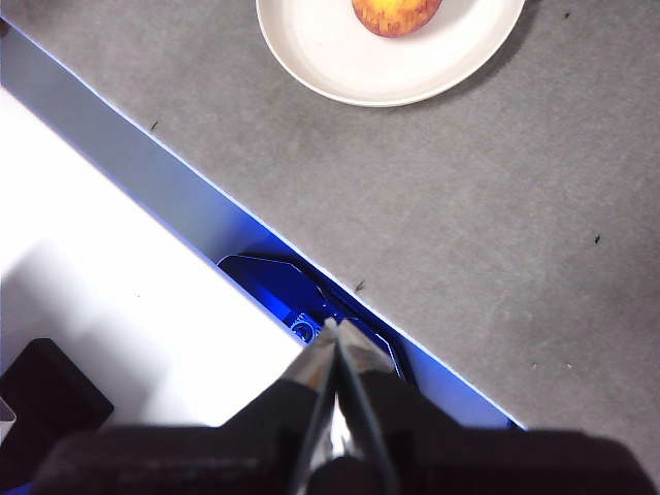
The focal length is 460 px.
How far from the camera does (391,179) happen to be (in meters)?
0.345

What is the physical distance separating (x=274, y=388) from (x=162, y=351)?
298 millimetres

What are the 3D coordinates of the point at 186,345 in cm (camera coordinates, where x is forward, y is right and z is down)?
(35.6, -11.6, 7.6)

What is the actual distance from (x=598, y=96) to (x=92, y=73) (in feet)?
1.325

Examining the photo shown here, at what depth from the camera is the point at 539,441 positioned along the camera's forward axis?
2.24 inches

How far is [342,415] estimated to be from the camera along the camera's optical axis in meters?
0.113

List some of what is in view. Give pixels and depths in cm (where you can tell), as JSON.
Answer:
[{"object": "plate", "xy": [340, 57], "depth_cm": 36.4}, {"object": "apple", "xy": [394, 13]}]

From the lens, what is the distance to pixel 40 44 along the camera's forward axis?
1.372 feet

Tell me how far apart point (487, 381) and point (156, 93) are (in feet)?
1.121

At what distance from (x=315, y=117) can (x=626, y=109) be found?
221mm

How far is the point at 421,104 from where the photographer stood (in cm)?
35.0

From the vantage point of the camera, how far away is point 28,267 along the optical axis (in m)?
0.391

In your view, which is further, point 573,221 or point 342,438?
point 573,221

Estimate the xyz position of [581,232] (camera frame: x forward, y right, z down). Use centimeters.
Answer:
(31.5, 16.3, -0.9)

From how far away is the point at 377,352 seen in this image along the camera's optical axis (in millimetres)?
112

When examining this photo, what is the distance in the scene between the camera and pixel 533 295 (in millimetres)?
315

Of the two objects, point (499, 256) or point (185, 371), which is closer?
point (499, 256)

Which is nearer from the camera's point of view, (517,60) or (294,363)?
(294,363)
